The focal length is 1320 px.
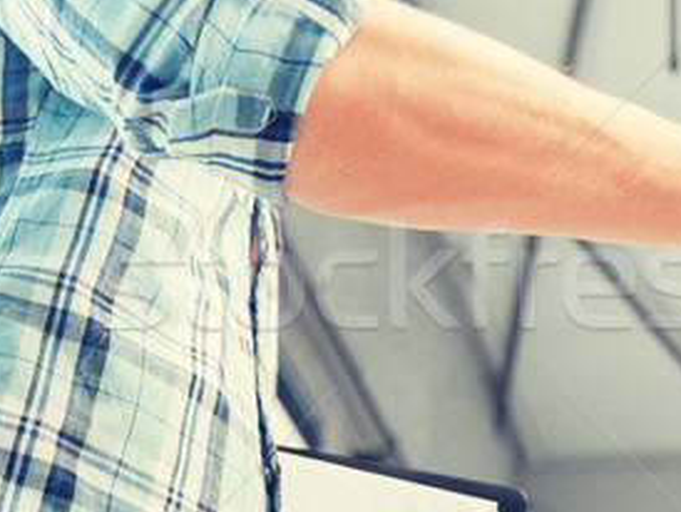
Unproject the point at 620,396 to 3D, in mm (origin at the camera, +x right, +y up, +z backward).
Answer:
(780, -392, -3630)

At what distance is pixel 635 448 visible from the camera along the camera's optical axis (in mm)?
4526

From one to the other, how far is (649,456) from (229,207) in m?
4.18

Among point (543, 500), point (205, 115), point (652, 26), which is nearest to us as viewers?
point (205, 115)

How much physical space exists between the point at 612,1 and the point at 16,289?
7.39 ft

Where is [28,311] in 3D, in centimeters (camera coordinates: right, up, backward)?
(-14, -2, -60)

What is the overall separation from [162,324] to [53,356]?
71 mm

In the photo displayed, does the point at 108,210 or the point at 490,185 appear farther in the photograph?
the point at 108,210

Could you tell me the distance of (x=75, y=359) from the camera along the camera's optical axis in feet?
1.98

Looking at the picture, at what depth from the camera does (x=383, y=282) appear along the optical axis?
9.13 feet

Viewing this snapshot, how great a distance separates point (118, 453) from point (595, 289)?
2373 mm

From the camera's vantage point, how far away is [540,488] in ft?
15.4

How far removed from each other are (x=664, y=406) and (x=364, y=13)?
366cm

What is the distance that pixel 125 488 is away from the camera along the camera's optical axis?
23.6 inches

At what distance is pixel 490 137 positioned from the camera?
528mm

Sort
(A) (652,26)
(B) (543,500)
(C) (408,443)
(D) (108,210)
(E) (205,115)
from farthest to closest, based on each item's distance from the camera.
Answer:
(B) (543,500)
(C) (408,443)
(A) (652,26)
(D) (108,210)
(E) (205,115)

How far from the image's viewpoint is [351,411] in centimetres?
328

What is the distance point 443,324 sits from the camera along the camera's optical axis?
9.69 feet

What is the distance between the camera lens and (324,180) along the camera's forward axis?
52cm

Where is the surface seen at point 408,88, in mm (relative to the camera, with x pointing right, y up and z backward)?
(27, 66, -521)

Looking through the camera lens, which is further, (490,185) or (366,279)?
(366,279)

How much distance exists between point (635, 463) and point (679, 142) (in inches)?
173

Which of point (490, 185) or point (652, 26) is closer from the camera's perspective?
point (490, 185)
